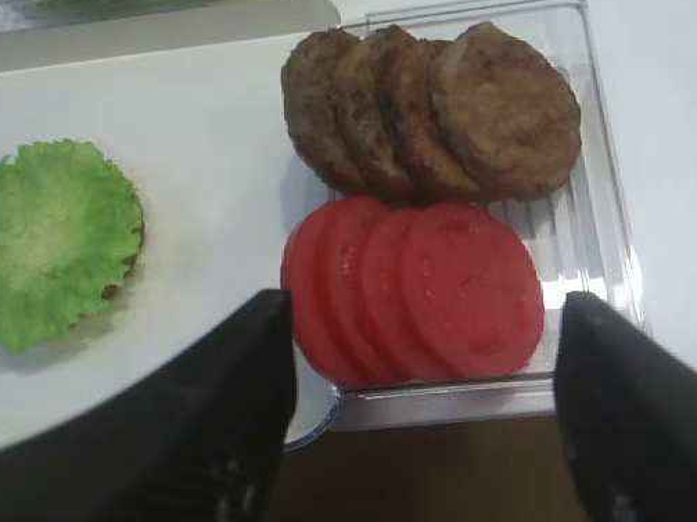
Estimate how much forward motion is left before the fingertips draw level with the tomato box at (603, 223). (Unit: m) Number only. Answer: 0.21
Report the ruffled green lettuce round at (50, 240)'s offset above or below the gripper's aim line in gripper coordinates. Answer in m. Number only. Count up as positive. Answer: -0.08
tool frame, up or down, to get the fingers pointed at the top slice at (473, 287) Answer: down
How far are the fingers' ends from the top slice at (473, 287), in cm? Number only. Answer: 18
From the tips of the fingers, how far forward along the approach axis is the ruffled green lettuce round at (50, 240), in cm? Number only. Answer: 22
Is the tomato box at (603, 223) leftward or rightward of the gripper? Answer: right
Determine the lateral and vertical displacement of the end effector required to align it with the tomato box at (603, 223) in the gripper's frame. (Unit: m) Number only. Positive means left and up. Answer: (-0.09, -0.07)
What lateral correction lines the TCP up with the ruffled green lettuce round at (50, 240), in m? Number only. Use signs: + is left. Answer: 0.19
